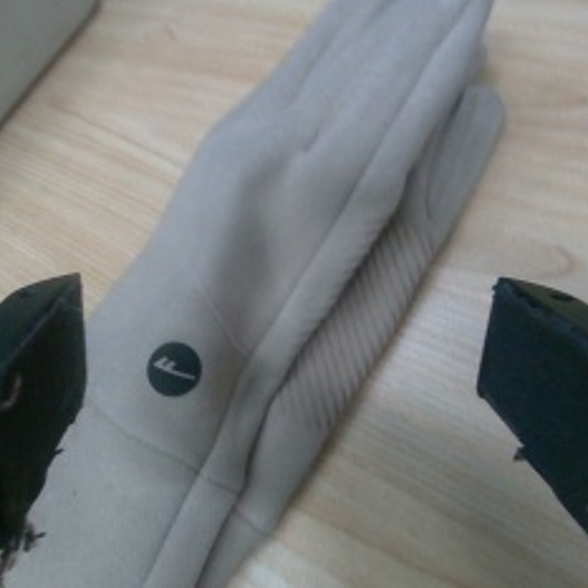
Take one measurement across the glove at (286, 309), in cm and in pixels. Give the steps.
Physical size ≈ 8.6 cm
Endpoints: (158, 228), (375, 365)
Size in pixels = √((375 − 158)² + (365 − 228)²) = 257 px
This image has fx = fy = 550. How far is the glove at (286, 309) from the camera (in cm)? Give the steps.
Depth = focal length × physical size / size in pixels = 550 × 8.6 / 257 = 18.4 cm
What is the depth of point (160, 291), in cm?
17.3
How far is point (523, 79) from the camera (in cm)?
20.1
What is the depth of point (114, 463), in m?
0.160
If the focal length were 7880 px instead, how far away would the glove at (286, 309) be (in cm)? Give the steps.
Depth = focal length × physical size / size in pixels = 7880 × 8.6 / 257 = 263.7 cm
